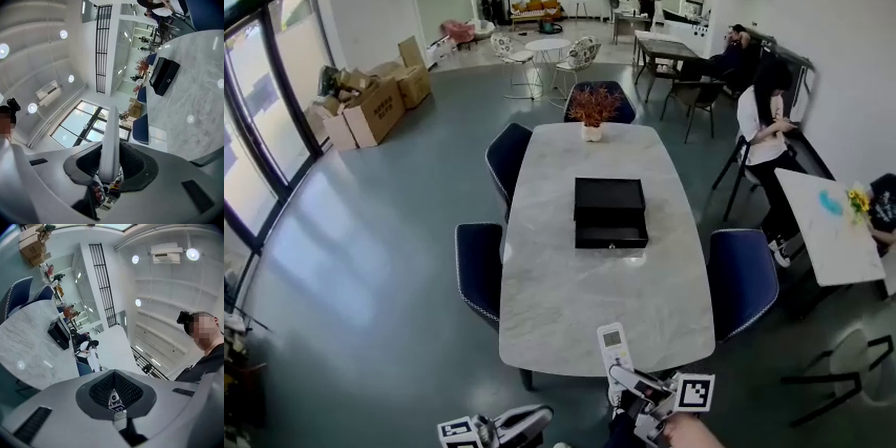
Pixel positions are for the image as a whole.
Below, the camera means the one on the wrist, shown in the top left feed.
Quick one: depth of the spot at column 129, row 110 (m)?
It's about 3.473 metres away.

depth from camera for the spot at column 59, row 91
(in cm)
It's roughly 358.2 centimetres from the lens.

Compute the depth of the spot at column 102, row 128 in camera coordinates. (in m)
Roughly 3.884 metres from the viewpoint.

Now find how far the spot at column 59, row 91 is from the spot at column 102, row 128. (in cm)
Close to 375.4 centimetres.

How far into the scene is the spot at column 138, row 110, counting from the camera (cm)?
About 334.3 centimetres from the camera.

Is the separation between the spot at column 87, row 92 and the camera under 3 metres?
no

